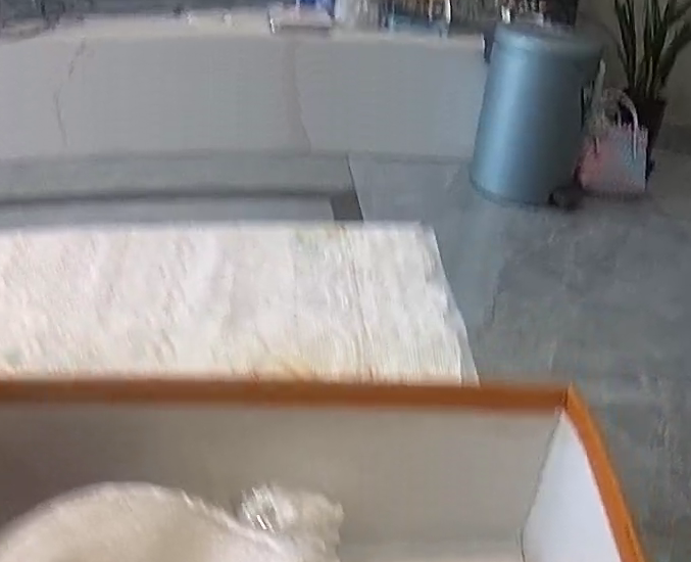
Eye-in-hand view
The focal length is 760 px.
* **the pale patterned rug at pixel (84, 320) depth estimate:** 55.6 cm.
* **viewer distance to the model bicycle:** No model bicycle in view.
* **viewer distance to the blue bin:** 164.7 cm.
